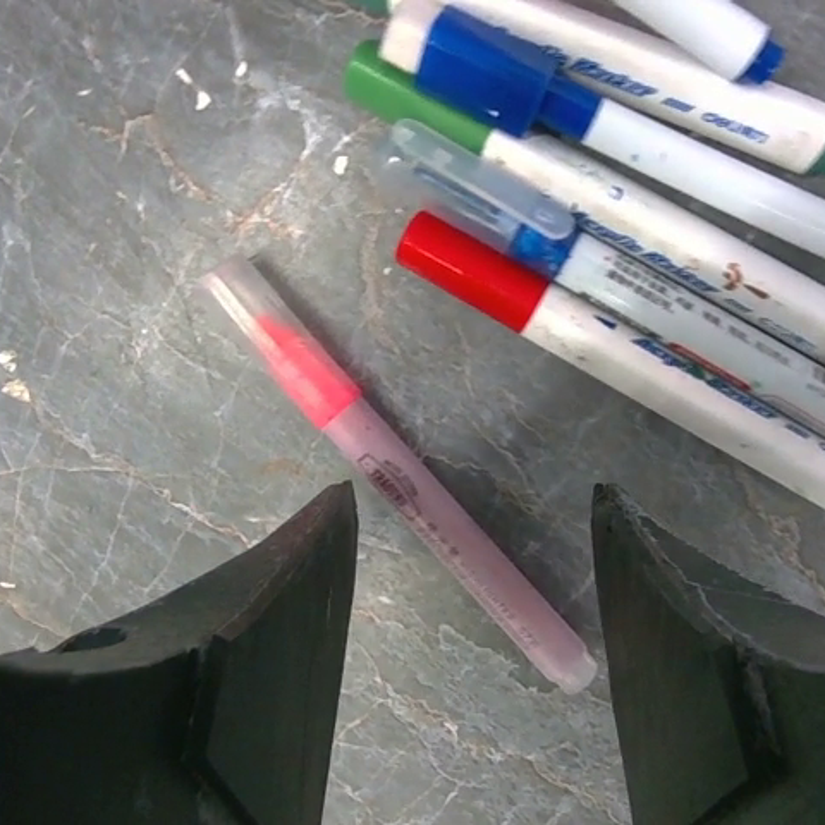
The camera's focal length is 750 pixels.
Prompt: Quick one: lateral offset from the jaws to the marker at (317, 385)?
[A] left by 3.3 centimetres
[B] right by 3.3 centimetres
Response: [A] left by 3.3 centimetres

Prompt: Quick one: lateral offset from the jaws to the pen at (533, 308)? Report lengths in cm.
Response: Right by 1.1 centimetres.

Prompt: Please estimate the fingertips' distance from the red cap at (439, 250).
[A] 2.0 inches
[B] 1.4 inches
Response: [A] 2.0 inches

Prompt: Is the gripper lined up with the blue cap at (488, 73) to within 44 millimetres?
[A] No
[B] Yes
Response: [A] No

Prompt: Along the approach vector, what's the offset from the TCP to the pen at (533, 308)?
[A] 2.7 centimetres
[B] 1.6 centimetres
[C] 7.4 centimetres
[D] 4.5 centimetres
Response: [A] 2.7 centimetres

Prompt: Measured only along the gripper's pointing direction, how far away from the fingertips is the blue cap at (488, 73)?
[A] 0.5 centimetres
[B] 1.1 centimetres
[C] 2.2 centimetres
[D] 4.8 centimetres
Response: [D] 4.8 centimetres

